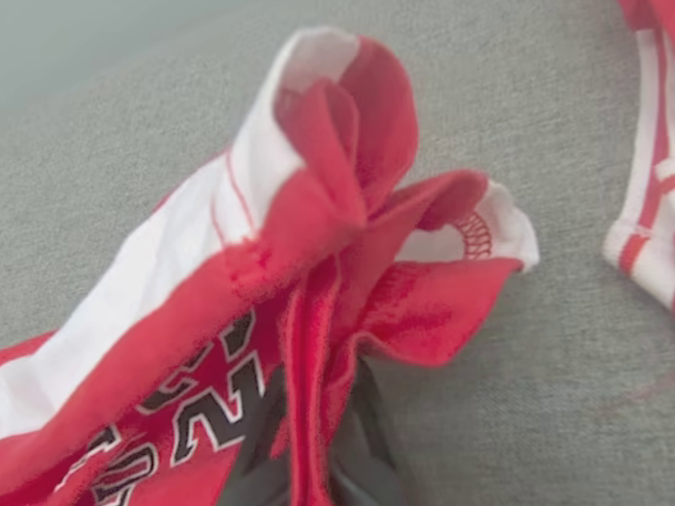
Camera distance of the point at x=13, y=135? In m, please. about 0.362m
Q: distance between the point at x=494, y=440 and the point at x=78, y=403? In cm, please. about 9.1cm
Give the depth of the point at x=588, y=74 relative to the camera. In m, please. about 0.186m
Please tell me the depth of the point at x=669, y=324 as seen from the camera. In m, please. about 0.138m
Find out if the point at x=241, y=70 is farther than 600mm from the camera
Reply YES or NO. NO
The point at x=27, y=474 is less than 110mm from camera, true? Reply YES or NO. NO
